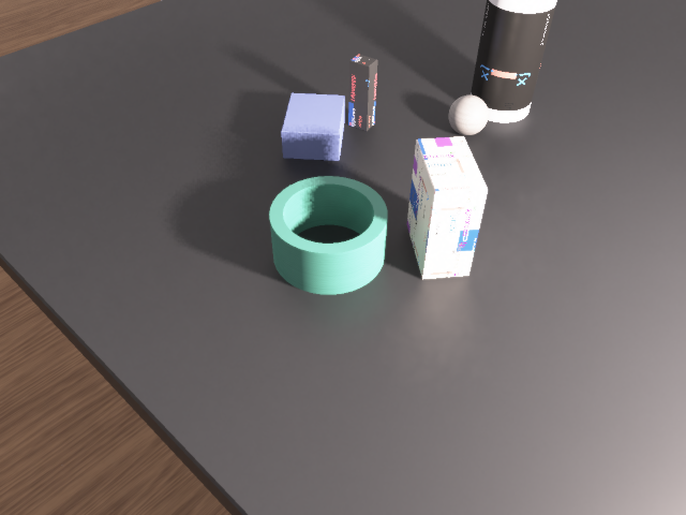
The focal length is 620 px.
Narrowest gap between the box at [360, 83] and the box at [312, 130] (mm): 5
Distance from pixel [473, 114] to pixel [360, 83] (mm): 123
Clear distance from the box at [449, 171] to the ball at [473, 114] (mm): 134
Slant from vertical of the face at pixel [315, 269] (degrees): 0
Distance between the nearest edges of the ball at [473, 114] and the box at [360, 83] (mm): 80
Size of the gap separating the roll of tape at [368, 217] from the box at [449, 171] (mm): 27
